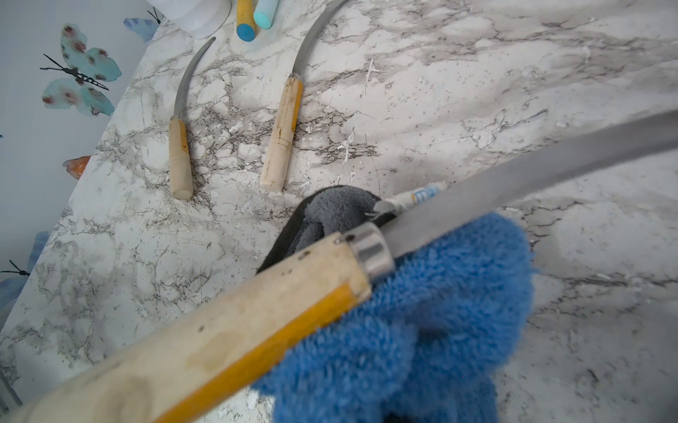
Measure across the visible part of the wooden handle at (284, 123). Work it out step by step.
Actual size: about 13.0 cm
Edge pixels: (270, 190), (294, 77)
Size in the image = sqrt((294 - 270)^2 + (190 - 77)^2) = 116 px
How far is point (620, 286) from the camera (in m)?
0.14
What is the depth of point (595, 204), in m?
0.16
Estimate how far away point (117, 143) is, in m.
0.41
